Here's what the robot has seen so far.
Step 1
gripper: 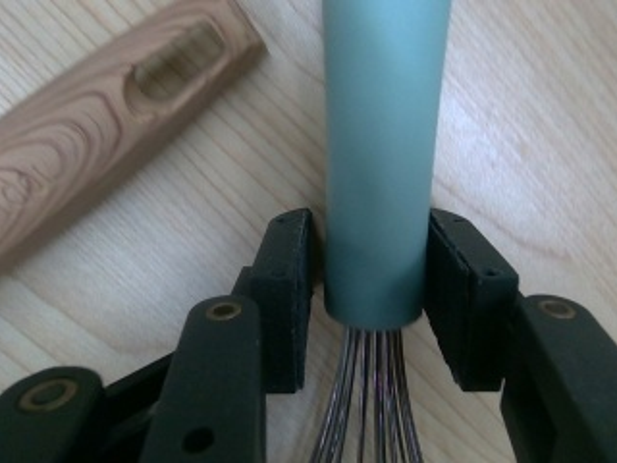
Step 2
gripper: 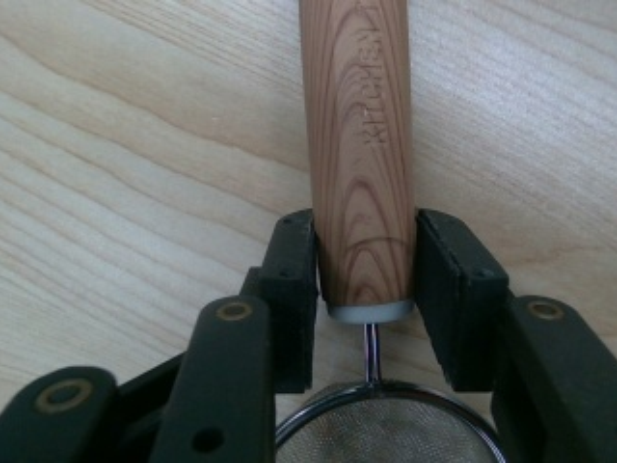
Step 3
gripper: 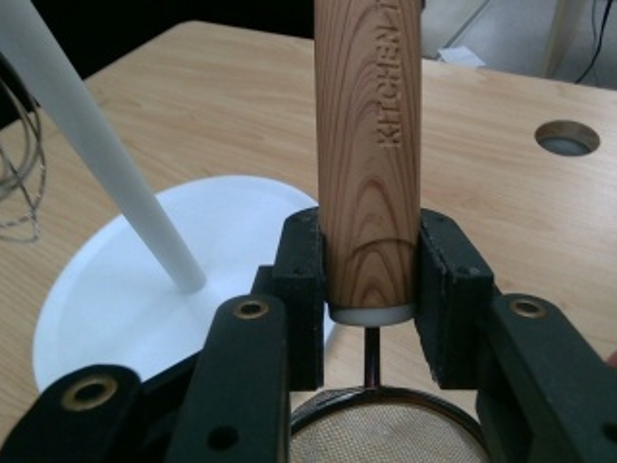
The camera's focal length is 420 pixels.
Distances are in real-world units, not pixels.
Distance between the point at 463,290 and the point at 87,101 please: Roughly 0.179 m
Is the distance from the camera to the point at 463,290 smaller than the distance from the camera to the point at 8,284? Yes
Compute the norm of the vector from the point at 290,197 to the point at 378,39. Roughly 0.242 m
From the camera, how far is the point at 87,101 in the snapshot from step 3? Roughly 0.187 m
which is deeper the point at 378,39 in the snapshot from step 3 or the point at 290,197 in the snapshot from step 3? The point at 290,197 in the snapshot from step 3
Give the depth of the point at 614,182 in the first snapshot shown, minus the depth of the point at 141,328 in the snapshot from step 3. -0.177 m
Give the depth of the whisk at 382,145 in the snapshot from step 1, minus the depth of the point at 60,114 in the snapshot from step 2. -0.050 m
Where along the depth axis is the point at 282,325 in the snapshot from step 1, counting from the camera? Roughly 0.072 m
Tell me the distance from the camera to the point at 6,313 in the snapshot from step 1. Roughly 0.120 m
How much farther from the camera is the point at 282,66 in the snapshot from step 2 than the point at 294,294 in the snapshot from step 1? 0.036 m
